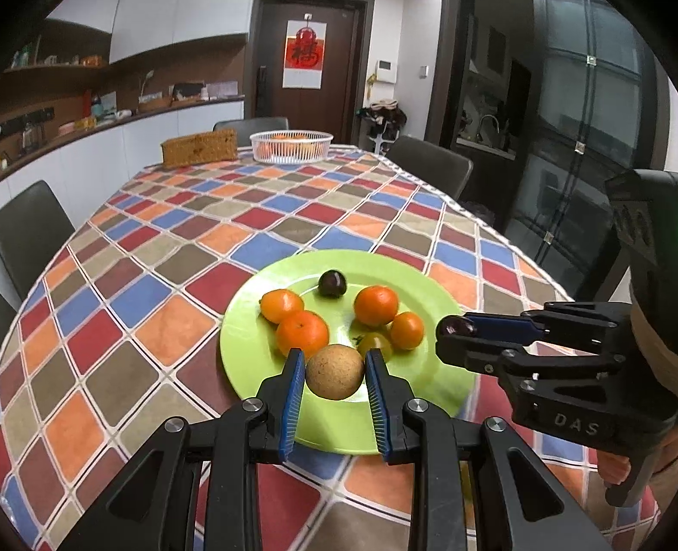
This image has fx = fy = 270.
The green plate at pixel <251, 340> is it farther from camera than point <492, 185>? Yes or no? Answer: No.
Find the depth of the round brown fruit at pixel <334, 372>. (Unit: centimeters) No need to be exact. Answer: 11 centimeters.
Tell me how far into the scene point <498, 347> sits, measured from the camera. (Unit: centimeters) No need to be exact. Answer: 12 centimeters.
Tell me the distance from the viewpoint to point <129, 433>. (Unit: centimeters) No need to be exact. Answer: 12 centimeters.
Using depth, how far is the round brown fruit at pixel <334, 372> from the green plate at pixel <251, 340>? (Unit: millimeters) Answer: 112 millimeters.
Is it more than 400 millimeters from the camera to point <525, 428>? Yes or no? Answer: No.
